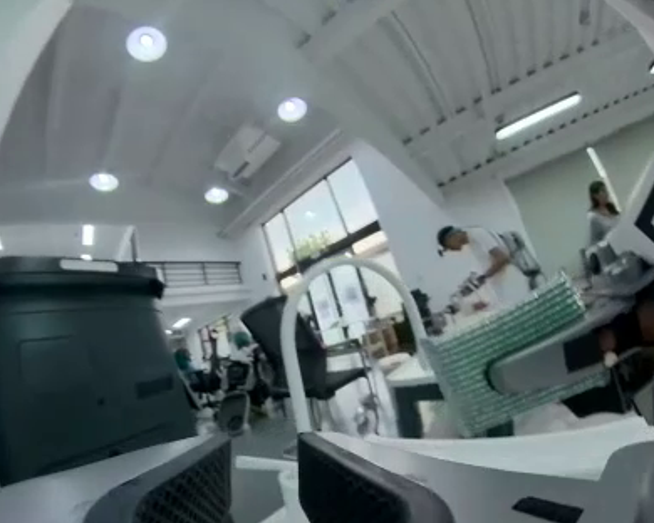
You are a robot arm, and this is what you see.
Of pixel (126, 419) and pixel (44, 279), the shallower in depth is pixel (44, 279).
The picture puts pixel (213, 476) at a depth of six centimetres.
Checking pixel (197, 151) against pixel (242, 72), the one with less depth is pixel (242, 72).
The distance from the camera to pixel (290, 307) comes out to twenty-eight centimetres.
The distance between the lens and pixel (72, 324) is thirty-five centimetres.
